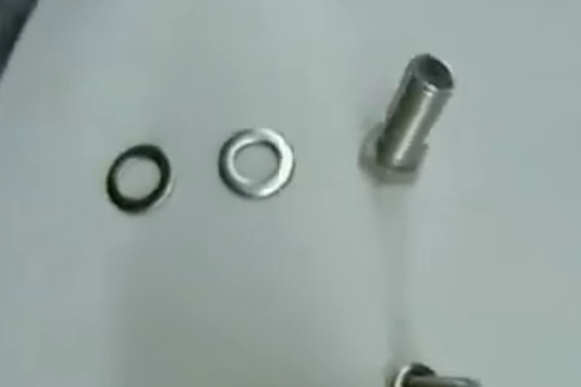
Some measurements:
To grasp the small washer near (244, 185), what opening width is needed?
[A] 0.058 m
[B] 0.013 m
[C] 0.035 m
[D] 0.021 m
[C] 0.035 m
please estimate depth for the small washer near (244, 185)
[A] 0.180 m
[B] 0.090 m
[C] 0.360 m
[A] 0.180 m
